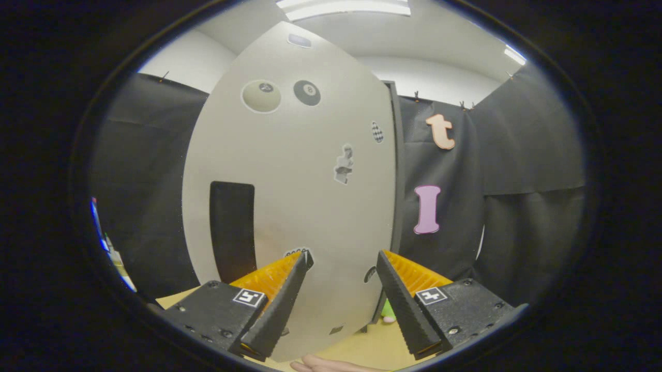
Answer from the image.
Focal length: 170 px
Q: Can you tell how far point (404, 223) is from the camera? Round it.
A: 97 cm
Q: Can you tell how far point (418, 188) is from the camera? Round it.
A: 96 cm
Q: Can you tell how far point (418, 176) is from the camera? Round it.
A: 97 cm
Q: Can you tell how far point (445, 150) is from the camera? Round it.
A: 93 cm
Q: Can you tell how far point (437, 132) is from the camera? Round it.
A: 94 cm
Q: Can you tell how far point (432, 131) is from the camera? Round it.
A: 95 cm
